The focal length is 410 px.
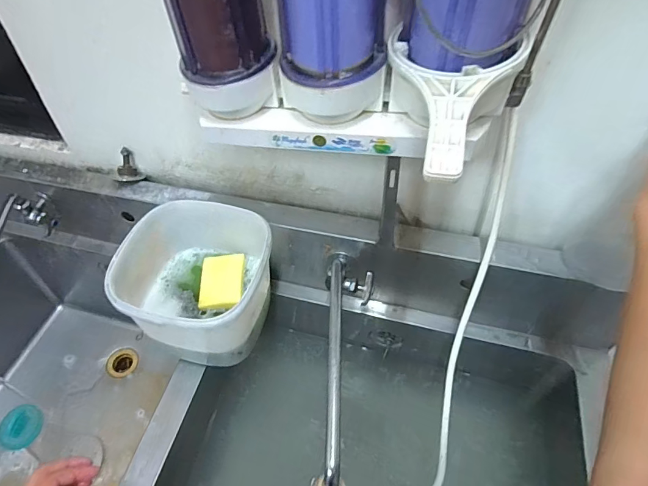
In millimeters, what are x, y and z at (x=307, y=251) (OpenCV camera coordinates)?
(-31, 15, 687)

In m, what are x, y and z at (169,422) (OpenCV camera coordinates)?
(-0.237, 0.275, 0.593)

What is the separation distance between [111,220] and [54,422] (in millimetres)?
490

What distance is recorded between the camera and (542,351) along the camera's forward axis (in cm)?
68.9

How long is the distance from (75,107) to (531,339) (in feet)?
2.810

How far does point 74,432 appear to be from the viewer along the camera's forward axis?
2.687 feet

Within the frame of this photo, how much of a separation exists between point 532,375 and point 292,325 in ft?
1.338

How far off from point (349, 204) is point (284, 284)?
18.6 centimetres

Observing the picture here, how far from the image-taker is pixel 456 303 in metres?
0.697

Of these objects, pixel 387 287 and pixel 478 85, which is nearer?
pixel 478 85

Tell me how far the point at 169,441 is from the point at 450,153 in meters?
0.537

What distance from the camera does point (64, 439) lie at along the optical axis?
0.803 metres

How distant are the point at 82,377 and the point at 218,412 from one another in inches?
17.11

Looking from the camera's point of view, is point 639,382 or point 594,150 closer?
point 639,382

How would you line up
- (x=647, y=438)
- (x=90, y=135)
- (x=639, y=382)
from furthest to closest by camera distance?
(x=90, y=135) → (x=639, y=382) → (x=647, y=438)

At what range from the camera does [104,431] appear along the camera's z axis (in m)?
0.831

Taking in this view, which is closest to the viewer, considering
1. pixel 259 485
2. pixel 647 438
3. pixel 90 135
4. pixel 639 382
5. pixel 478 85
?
pixel 647 438

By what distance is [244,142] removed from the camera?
0.513 m

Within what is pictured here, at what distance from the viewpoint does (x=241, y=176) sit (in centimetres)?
70.6

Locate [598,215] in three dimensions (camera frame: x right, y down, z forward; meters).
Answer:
(0.355, -0.034, 0.603)

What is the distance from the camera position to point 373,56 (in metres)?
0.446

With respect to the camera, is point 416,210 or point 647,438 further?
point 416,210

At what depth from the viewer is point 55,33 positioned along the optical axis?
65.1cm
